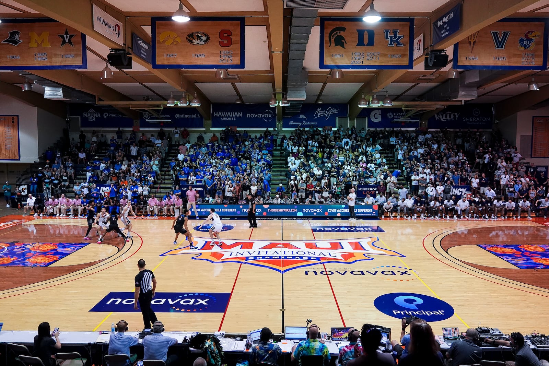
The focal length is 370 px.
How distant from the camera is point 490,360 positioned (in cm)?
528

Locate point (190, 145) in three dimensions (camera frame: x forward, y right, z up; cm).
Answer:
(2720, -618, 272)

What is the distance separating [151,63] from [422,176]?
1656cm

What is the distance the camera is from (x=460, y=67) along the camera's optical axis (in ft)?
32.5

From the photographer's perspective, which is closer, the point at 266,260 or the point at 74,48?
the point at 74,48

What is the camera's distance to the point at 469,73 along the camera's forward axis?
18.4 metres

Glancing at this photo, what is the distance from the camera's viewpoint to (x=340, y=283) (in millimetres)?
9836

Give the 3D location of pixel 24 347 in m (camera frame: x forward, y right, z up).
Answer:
(5.29, -3.56, -2.35)

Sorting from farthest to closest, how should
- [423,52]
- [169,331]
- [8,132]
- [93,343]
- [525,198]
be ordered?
[8,132], [525,198], [423,52], [169,331], [93,343]

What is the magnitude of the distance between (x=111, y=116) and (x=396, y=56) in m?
24.7

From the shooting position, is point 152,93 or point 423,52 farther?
point 152,93

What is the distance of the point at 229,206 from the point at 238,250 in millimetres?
7489

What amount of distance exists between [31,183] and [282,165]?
16.4 meters

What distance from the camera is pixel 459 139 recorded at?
91.9ft

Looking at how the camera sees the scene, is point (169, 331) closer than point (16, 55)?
Yes

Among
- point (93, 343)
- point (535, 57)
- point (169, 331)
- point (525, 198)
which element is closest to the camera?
point (93, 343)

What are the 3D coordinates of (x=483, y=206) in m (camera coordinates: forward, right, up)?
(21.30, 11.98, -1.36)

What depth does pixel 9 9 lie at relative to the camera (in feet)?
33.9

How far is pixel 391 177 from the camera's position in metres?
22.5

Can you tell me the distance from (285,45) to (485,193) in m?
15.7

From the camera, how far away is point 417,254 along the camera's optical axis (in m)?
12.6

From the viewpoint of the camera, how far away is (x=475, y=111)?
27828 millimetres

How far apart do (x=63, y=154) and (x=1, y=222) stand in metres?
9.80
